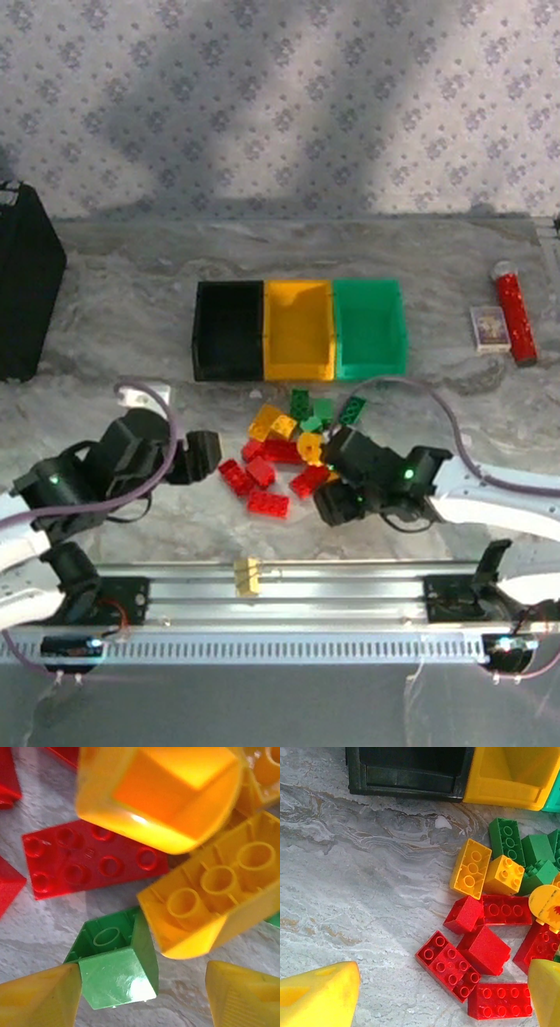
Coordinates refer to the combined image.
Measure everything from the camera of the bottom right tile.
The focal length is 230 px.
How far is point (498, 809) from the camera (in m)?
0.318
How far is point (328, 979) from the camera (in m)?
0.073
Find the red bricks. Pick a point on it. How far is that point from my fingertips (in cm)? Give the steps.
Where the fingertips would meet: at (443, 973), depth ≈ 9.3 cm
Red bricks: at (475, 965), depth ≈ 22.5 cm
Forward = object depth - fingertip depth = 22.5 - 9.3 = 13.2 cm
Right of the fingertips ≈ 3.3 cm
Down from the fingertips ≈ 4.2 cm
Straight-line distance = √(forward² + right² + down²) = √(13.2² + 3.3² + 4.2²) = 14.2 cm
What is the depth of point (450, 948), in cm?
21.7
